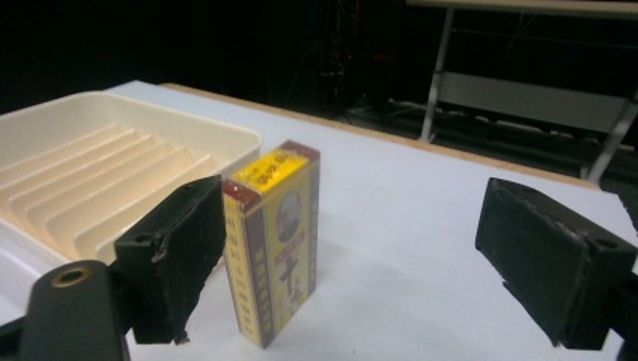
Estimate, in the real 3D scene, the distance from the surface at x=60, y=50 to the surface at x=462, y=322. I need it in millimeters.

approx. 1148 mm

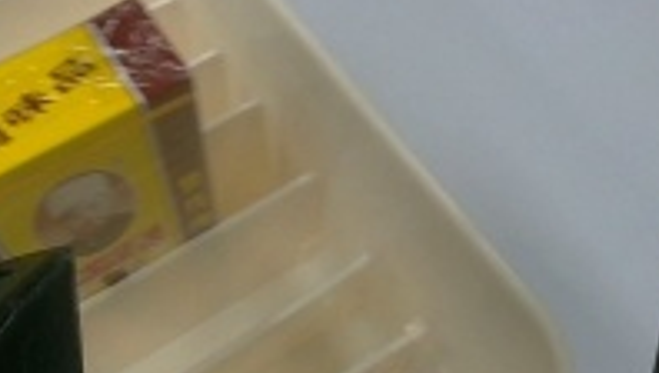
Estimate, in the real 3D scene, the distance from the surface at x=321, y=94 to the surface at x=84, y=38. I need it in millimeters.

approx. 68 mm

